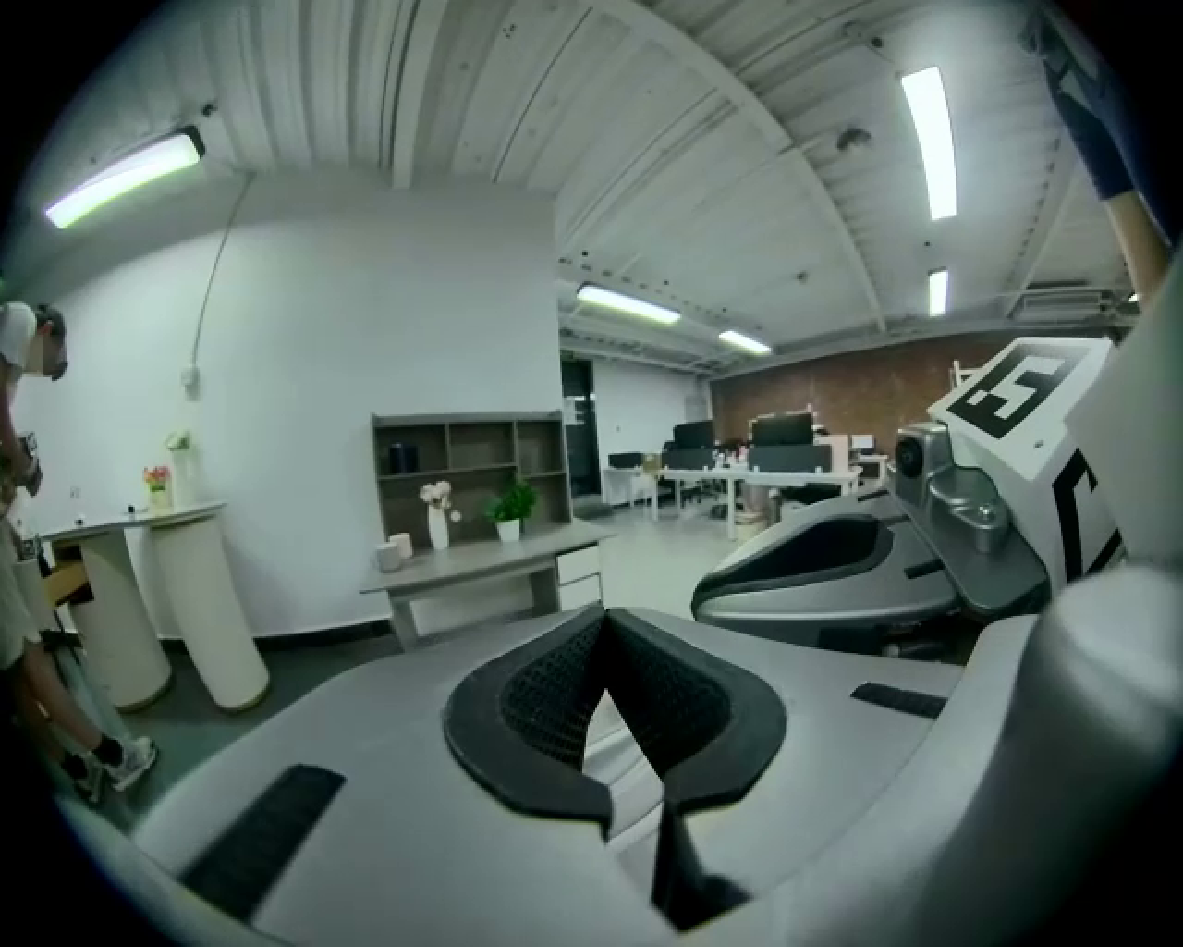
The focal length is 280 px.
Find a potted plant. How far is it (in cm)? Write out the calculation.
Position in the image: (511, 507)
Opposite edges: (499, 533), (524, 482)
Apparent size = sqrt((524 - 499)^2 + (533 - 482)^2) = 57 px
True size: about 25.1 cm
Depth = focal length * true size / apparent size = 280 * 25.1 / 57 = 123.3 cm
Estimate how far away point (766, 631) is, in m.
0.085
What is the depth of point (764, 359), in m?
4.717
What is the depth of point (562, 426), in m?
1.435
